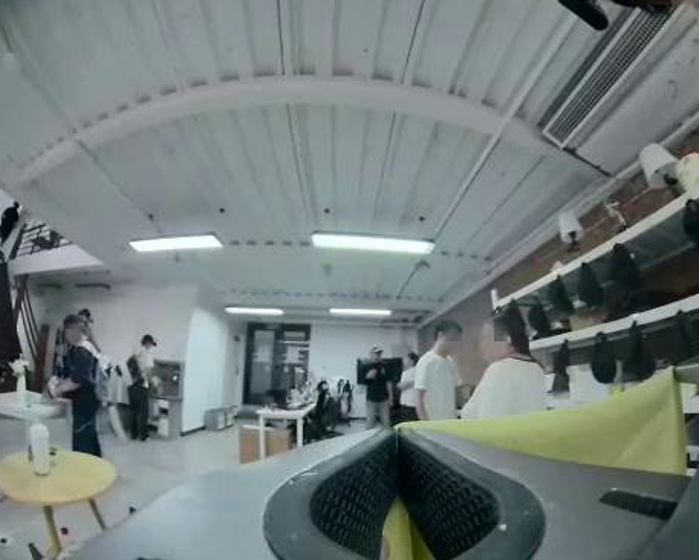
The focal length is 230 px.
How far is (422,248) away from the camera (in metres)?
2.274

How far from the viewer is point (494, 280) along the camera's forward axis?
9.240 ft

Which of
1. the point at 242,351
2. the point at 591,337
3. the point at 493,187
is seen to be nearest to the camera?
the point at 591,337

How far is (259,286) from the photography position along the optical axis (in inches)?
177.32

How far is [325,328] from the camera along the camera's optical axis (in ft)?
17.473

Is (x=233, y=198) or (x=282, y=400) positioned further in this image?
(x=282, y=400)

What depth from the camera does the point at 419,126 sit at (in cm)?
149.3

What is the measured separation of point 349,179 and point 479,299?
258.7 centimetres

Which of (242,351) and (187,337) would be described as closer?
(187,337)

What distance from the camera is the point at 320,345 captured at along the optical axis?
16.962 ft

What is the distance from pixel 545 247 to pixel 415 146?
66.24 inches

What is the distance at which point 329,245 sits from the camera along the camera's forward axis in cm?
233.6

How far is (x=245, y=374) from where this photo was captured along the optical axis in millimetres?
5217

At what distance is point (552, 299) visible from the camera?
1.072 metres

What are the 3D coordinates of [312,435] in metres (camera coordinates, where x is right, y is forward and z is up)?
(-0.556, 2.689, -2.040)

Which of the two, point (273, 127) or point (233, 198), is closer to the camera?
point (273, 127)

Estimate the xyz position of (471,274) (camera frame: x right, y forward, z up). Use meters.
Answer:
(1.933, 3.376, 0.127)

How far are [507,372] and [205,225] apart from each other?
3235 millimetres

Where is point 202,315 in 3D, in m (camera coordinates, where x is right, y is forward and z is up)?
(-2.927, 4.301, -0.629)

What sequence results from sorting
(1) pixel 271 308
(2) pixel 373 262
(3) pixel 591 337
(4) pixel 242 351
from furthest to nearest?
(4) pixel 242 351
(1) pixel 271 308
(2) pixel 373 262
(3) pixel 591 337

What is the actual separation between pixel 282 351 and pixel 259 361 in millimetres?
756

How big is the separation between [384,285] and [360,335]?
162.8 cm

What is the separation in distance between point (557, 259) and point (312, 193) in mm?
2471
